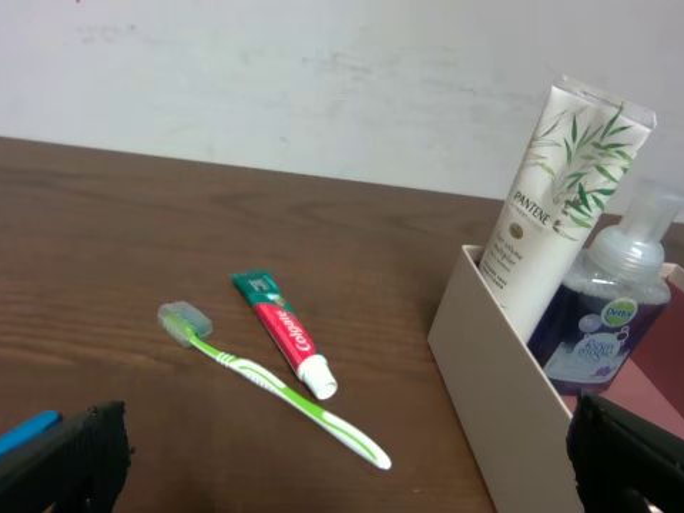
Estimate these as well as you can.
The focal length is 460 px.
Quick check: fingertips to the bottle at pixel (x=594, y=127), along the approach axis, how far? In centimetres, please.

17.3 cm

The gripper should point straight at the bottle at pixel (x=594, y=127). How far must it move in each in-plane direction? In centimetres, please.

13.3 cm to the right, then 2.8 cm up

Should the jaws be shifted right to match up with the toothbrush at pixel (x=185, y=322)?

No

what's the side-to-side gap from the fingers to the toothpaste at pixel (x=255, y=284)
In centimetres, please.

6.8 cm to the left

How far is it, along the gripper's heading, from the fingertips to the toothpaste at pixel (x=255, y=284)? In centimetres, please.

25.7 cm

